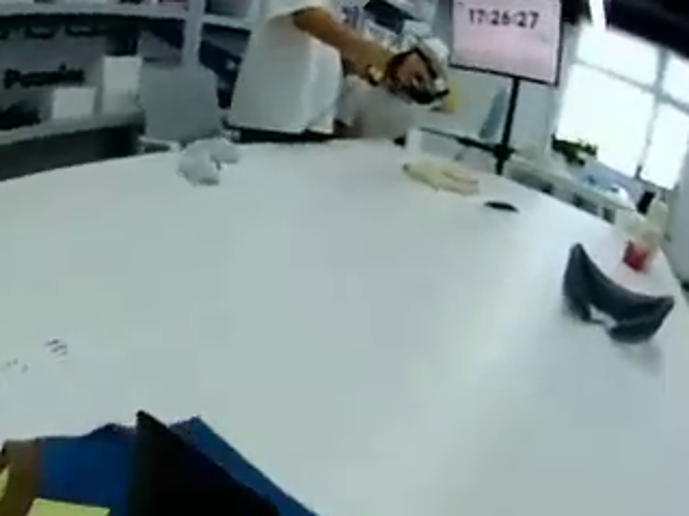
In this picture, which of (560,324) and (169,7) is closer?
(560,324)

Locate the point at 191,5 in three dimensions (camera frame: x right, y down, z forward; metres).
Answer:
(-0.702, -1.325, 1.991)

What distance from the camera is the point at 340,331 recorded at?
15.98 inches

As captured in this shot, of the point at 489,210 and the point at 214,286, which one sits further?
the point at 489,210

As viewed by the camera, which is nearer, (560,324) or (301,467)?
(301,467)

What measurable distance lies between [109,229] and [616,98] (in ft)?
19.157

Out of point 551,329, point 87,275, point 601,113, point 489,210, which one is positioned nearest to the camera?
point 87,275

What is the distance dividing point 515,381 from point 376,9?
4.436 metres

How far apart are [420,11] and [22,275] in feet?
16.616

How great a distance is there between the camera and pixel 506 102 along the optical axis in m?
1.848

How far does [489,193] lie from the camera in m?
1.266

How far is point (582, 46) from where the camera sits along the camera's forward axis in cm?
472.3

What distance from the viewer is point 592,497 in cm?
26.7

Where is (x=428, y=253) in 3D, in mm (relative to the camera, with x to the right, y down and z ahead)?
(121, -9, 652)

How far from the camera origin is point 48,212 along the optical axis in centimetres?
56.1

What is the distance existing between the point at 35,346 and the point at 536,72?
1.870 m

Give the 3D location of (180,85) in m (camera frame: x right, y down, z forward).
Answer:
(-0.762, -0.882, 2.050)

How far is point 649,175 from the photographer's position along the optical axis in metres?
4.588

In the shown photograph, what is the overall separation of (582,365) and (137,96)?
7.264 ft

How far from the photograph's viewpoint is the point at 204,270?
0.463 meters

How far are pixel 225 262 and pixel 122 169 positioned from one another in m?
0.481

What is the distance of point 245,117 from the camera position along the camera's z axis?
53.92 inches

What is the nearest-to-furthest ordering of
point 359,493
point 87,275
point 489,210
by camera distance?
1. point 359,493
2. point 87,275
3. point 489,210
